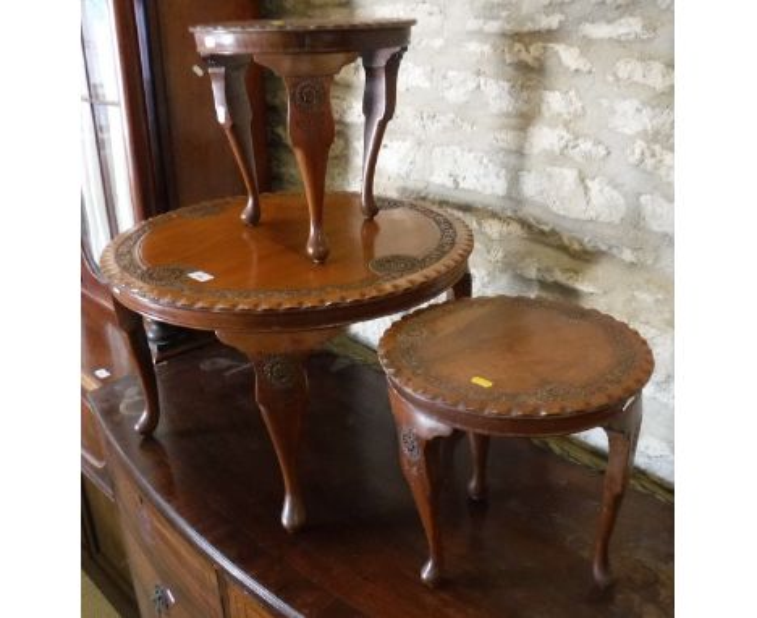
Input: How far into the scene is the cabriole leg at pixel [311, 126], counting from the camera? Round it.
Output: About 1.6 metres
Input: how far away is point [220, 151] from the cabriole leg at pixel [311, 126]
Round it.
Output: About 0.7 metres
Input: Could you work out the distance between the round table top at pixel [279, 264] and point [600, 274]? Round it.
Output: About 0.6 metres
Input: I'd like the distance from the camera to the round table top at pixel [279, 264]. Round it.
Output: About 1.8 metres
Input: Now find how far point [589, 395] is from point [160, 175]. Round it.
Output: About 1.2 metres
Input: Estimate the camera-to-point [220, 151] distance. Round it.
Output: About 2.3 metres
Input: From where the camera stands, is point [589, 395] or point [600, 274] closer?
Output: Point [589, 395]
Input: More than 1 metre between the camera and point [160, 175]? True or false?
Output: True
